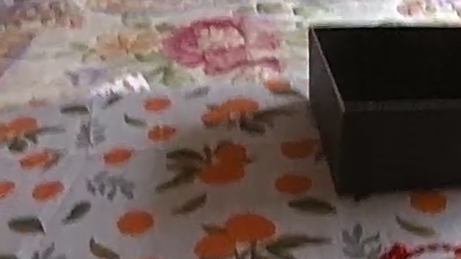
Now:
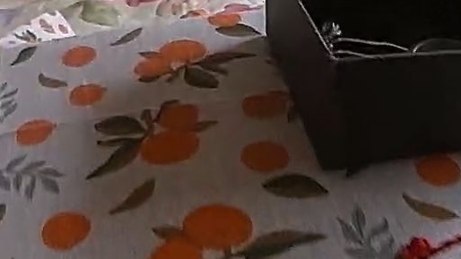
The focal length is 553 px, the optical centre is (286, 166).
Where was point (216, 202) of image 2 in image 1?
[251, 212]
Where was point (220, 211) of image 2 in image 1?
[252, 218]
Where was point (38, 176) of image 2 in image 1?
[118, 186]
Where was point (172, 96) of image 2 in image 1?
[228, 138]
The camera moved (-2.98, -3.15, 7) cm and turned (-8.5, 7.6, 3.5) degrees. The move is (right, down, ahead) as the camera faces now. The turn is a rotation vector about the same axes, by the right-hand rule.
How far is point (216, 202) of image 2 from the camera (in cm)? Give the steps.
In image 1: (251, 212)
Lens distortion: small
With the camera's turn undone = (251, 212) rotated by (8.5, -7.6, -3.5) degrees = (177, 134)
Shift in y = 134 - 202 = -68 px
Pixels from centre = 134 - 166 = -32 px
Depth = (focal length × move down - pixels from centre × move ahead) / shift = (553 × (-3.15) - (-32) × 7) / (-68) = (-1741.95 - (-224)) / (-68) = -1517.95 / (-68) = 22.3 cm
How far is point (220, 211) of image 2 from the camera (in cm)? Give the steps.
In image 1: (252, 218)
Lens distortion: small
With the camera's turn undone = (252, 218) rotated by (8.5, -7.6, -3.5) degrees = (178, 140)
Shift in y = 140 - 211 = -71 px
Pixels from centre = 140 - 166 = -26 px
Depth = (focal length × move down - pixels from centre × move ahead) / shift = (553 × (-3.15) - (-26) × 7) / (-71) = (-1741.95 - (-182)) / (-71) = -1559.95 / (-71) = 22.0 cm
